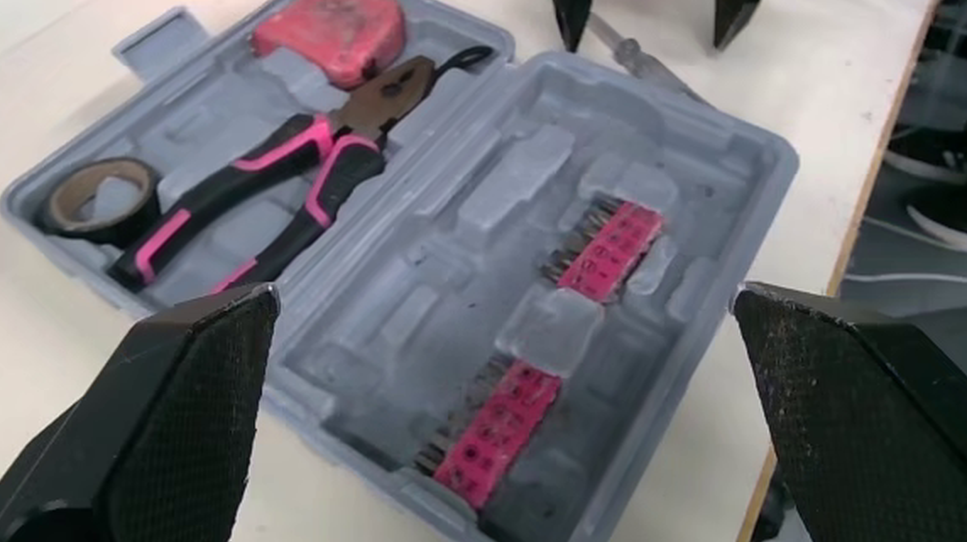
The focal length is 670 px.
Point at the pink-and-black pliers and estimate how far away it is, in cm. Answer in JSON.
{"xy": [340, 140], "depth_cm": 27.4}
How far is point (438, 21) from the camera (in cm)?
32.5
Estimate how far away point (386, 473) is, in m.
0.19
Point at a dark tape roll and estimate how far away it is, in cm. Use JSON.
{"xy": [60, 213], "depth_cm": 25.9}
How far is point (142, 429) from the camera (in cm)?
6.1
